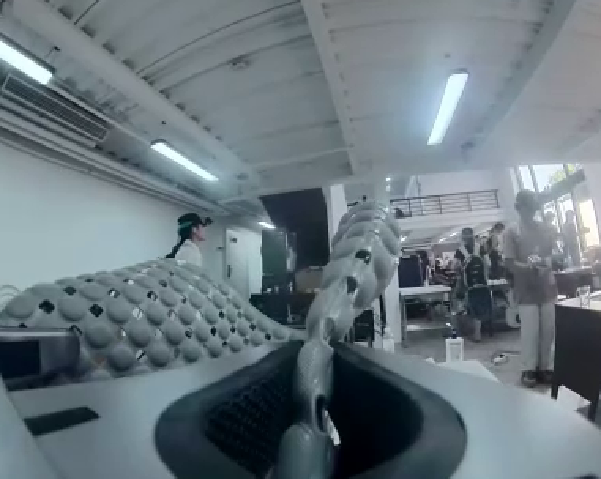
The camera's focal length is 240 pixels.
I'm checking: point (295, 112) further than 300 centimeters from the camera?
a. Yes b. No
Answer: b. No
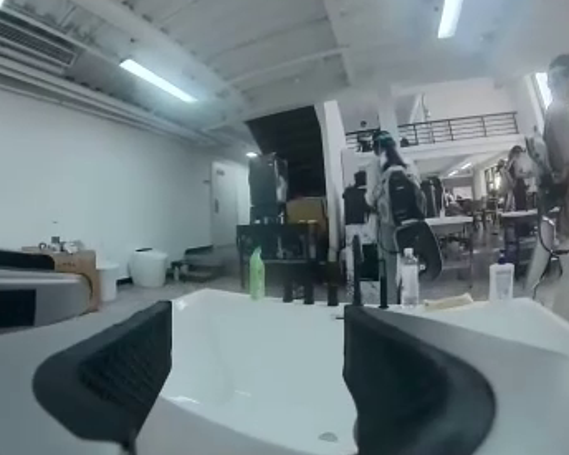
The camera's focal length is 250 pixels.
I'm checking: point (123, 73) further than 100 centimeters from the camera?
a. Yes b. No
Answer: a. Yes
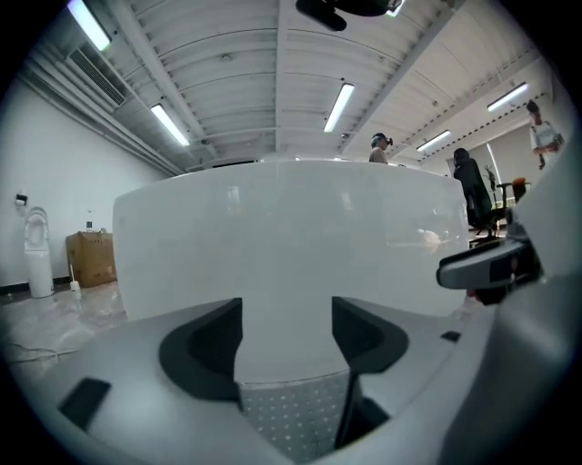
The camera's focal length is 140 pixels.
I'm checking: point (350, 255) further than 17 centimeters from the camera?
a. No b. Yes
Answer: b. Yes
